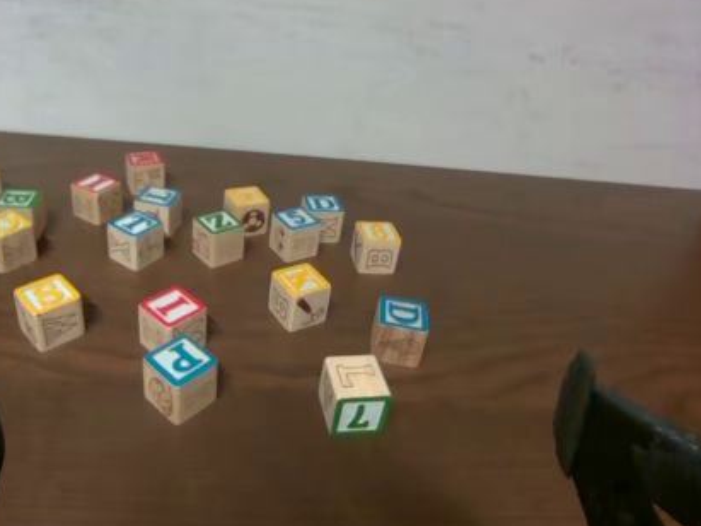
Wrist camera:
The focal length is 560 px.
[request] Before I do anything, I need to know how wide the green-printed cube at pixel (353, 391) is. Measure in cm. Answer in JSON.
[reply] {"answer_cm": 4.0}
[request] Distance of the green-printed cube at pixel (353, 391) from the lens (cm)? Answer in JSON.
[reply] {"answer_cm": 28.8}
